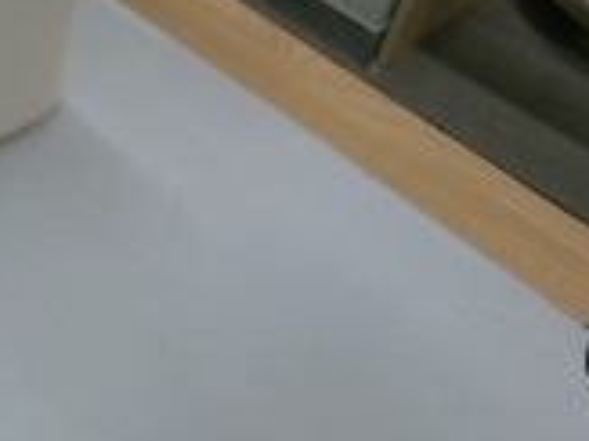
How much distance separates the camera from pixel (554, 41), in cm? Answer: That's 186.7 cm.
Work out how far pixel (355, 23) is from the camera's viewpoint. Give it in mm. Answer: I'd say 1579 mm.
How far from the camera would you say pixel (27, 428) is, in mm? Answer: Maybe 272 mm.
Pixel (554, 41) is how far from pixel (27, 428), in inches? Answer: Approximately 70.8 in.
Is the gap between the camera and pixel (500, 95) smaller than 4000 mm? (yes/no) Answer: Yes
